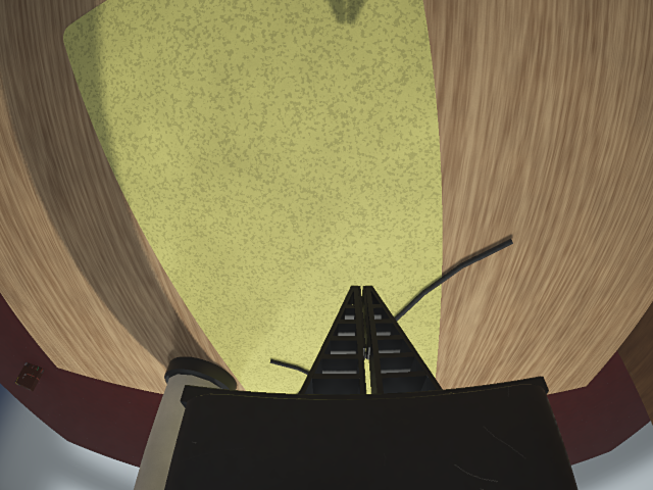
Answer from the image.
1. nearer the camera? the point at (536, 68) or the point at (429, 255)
the point at (536, 68)
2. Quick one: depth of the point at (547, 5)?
13.2 cm
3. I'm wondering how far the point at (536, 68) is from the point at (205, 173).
22.6 cm
